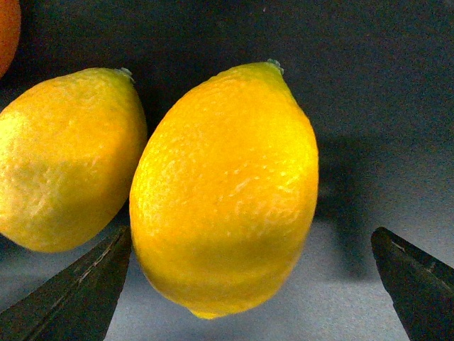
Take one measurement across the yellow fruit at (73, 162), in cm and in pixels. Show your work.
Physical span ≈ 6.5 cm
Edge pixels: (73, 73), (73, 248)
Span in the image = 248 - 73 = 175 px
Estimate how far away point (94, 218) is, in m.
0.103
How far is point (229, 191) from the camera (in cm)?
7.6
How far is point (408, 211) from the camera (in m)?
0.129
